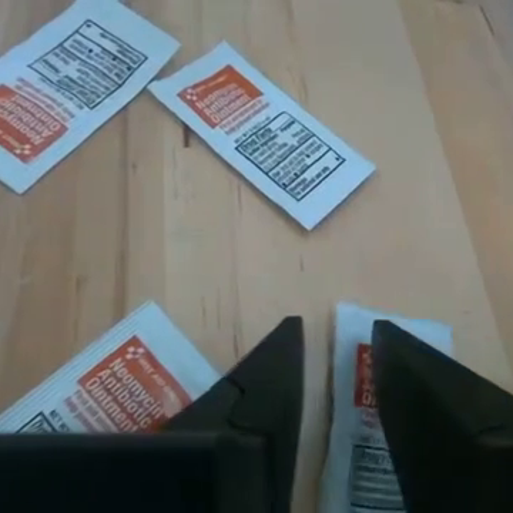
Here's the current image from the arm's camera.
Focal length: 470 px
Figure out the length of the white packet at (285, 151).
~62 mm
